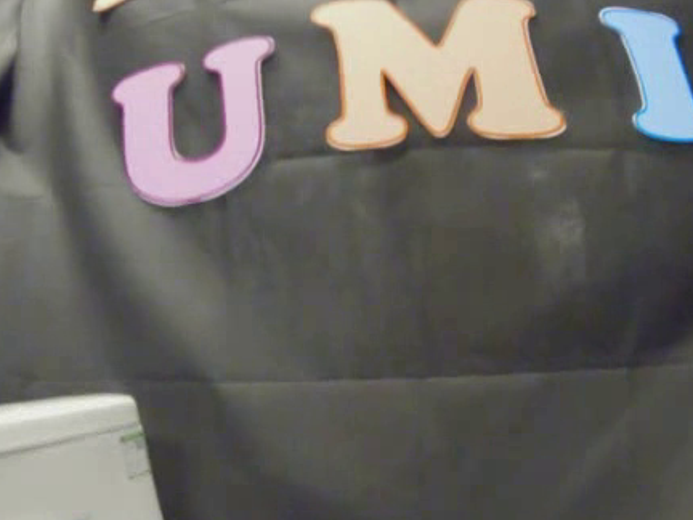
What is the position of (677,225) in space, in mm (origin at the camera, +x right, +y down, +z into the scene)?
(463, -80, 644)

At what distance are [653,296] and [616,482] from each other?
0.306 m

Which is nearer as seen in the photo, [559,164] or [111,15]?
[559,164]

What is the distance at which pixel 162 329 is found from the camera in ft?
2.500

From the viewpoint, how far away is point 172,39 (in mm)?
828

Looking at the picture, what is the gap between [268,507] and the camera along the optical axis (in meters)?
0.675

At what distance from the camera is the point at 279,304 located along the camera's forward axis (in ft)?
2.420

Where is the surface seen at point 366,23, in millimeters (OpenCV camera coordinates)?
(26, -434, 753)

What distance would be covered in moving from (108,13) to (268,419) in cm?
94.4

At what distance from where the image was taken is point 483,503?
0.631m

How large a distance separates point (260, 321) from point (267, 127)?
0.333 m

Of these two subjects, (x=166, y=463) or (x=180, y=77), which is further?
(x=180, y=77)

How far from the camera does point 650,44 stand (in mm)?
677

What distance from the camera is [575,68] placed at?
27.43 inches

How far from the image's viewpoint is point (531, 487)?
2.046 ft

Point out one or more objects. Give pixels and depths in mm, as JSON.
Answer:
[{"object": "white tank", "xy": [24, 519], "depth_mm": 368}]

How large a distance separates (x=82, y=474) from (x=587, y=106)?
842mm
